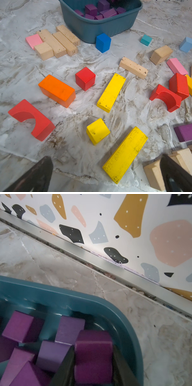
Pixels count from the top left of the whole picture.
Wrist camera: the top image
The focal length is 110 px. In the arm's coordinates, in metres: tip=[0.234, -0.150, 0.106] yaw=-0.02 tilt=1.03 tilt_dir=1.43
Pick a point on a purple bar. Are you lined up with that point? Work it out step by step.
Purple bar: at (190, 132)
Where the gripper would land if it went straight down: (95, 164)
Gap right in the picture: about 0.185 m
Gap up in the picture: about 0.053 m
Picture right, in the arm's axes = (cos(yaw), sin(yaw)) = (cos(-0.02), sin(-0.02)) = (1.000, -0.020)
Picture up, in the arm's axes = (-sin(yaw), cos(yaw)) = (0.020, 1.000)
Move = gap right * picture right + gap up * picture up = 0.185 * (1.000, -0.020) + 0.053 * (0.020, 1.000) = (0.186, 0.049) m
New position = tip + move = (0.234, -0.150) + (0.186, 0.049) = (0.420, -0.101) m
Distance to move = sqrt(0.186^2 + 0.049^2) = 0.192 m
Lined up (within 0.02 m)? 0.192 >= 0.02, so no
